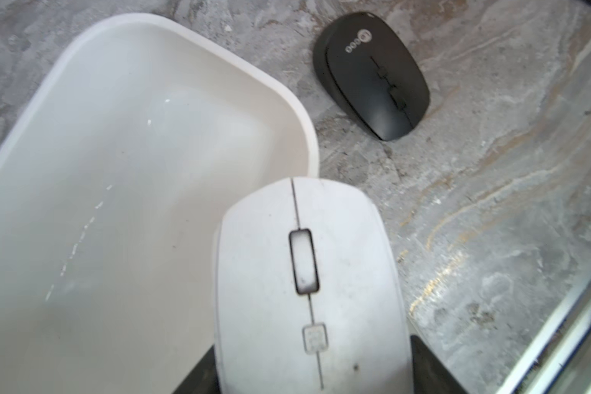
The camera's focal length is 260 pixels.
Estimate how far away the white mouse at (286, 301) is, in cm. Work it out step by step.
Physical size: about 5.2 cm
Opposite edges: (215, 302), (401, 300)
Size in pixels = sqrt((401 - 215)^2 + (302 - 300)^2) = 186 px
Distance from the camera = focal length * physical size / size in pixels = 260 * 5.2 / 186 = 7.3 cm
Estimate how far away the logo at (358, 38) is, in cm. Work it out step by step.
Physical size: about 1.9 cm
Opposite edges: (346, 46), (370, 32)
Size in pixels = sqrt((370 - 346)^2 + (46 - 32)^2) = 28 px
Distance from the camera = focal length * physical size / size in pixels = 260 * 1.9 / 28 = 17.6 cm
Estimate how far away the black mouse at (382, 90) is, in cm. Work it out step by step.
Physical size: about 9.2 cm
Opposite edges: (331, 23), (412, 128)
Size in pixels = sqrt((412 - 331)^2 + (128 - 23)^2) = 133 px
Distance from the camera = focal length * physical size / size in pixels = 260 * 9.2 / 133 = 18.0 cm
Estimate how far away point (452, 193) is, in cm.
19.7
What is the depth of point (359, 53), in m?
0.18
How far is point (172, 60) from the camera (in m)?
0.17
